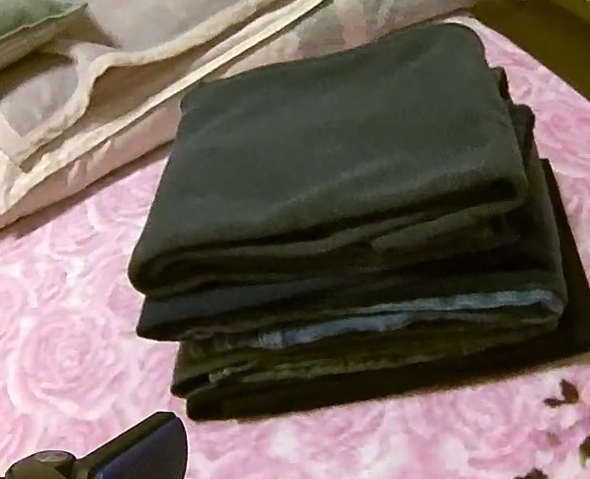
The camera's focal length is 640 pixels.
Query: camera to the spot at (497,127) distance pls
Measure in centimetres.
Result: 42.2
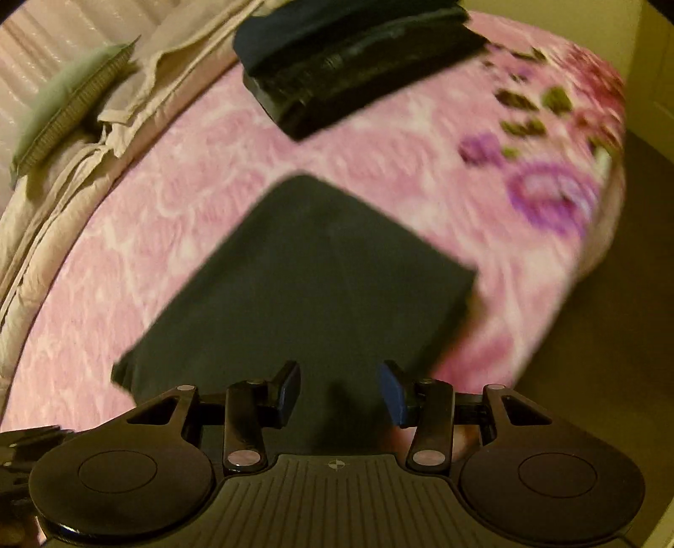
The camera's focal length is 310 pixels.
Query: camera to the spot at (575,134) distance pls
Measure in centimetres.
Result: 26.1
